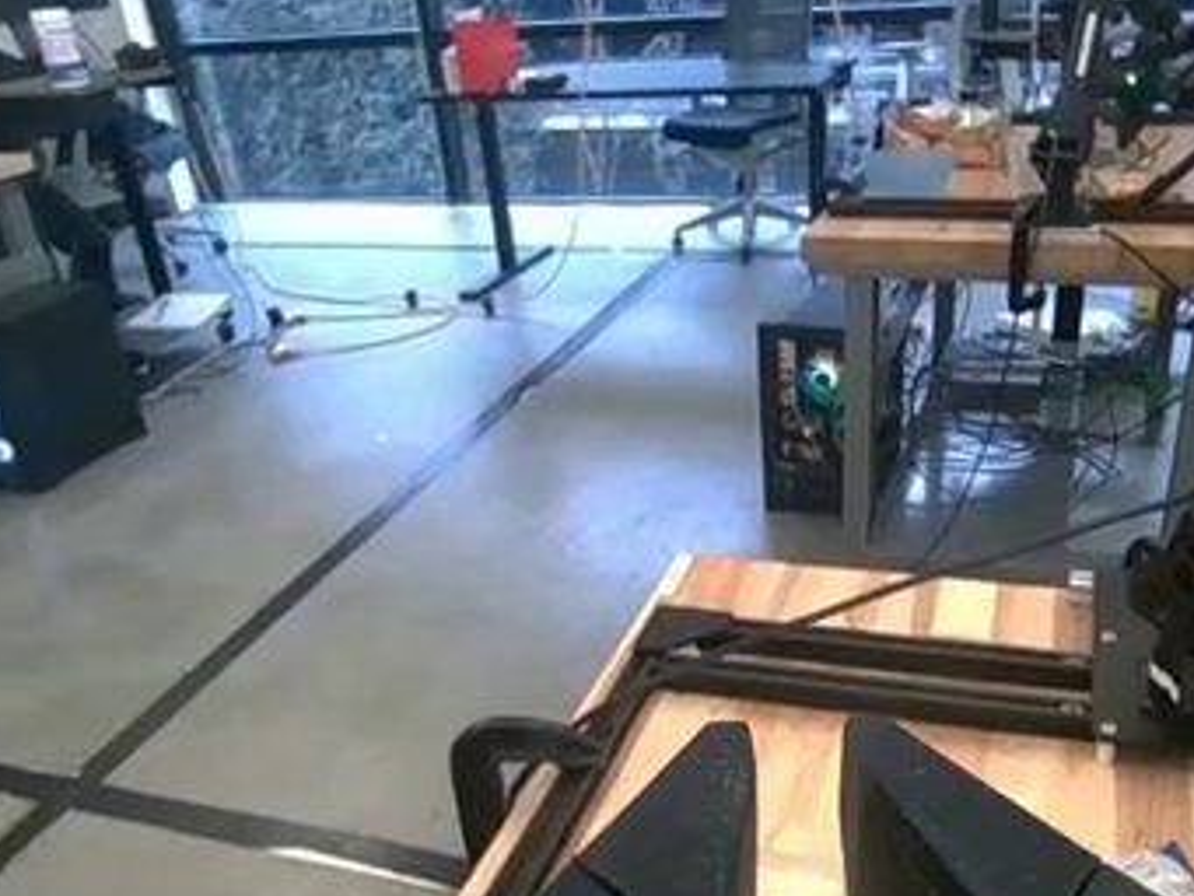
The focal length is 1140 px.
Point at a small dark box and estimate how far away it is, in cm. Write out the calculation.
Position in the image: (36, 383)
Endpoints: (4, 298), (69, 472)
Size in the image = √((69 - 4)² + (472 - 298)²) = 186 px
True size ≈ 52.2 cm
Distance from the camera = focal length · true size / size in the image = 1140 · 52.2 / 186 = 319.9 cm
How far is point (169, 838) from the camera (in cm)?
198.2
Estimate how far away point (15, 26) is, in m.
3.53
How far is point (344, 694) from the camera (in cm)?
233.0
